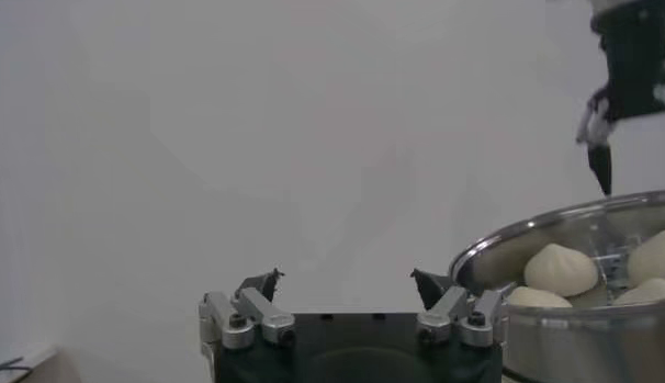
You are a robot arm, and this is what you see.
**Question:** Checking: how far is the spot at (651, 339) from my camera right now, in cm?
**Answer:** 22.4 cm

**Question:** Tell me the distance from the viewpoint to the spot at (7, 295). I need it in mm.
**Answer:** 624 mm

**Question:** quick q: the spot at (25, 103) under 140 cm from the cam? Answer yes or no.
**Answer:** Yes

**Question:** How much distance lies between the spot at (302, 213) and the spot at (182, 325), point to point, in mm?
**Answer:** 300 mm

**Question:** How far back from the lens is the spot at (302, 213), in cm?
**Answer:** 64.5 cm

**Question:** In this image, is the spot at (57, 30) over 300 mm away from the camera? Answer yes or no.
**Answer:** Yes

